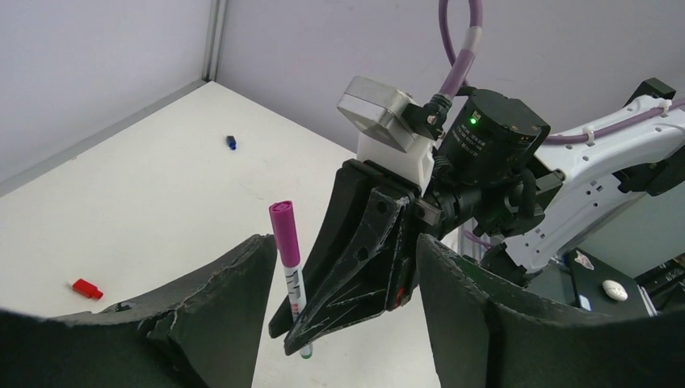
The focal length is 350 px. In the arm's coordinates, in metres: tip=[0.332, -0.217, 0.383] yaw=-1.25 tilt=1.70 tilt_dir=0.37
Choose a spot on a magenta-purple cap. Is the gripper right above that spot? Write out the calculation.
Magenta-purple cap: at (281, 213)
Going straight down, the gripper lands: below the picture
Gap right in the picture: about -0.026 m
Gap up in the picture: about 0.024 m
Picture right, in the arm's axes = (cos(yaw), sin(yaw)) = (cos(-1.25), sin(-1.25)) = (0.315, -0.949)
Picture up, in the arm's axes = (-sin(yaw), cos(yaw)) = (0.949, 0.315)
Move = gap right * picture right + gap up * picture up = -0.026 * (0.315, -0.949) + 0.024 * (0.949, 0.315) = (0.015, 0.032) m
Goal = tip + move = (0.332, -0.217) + (0.015, 0.032) = (0.347, -0.185) m
Distance to move = sqrt(0.015^2 + 0.032^2) = 0.035 m
Lined up (within 0.02 m)? 0.035 >= 0.02, so no
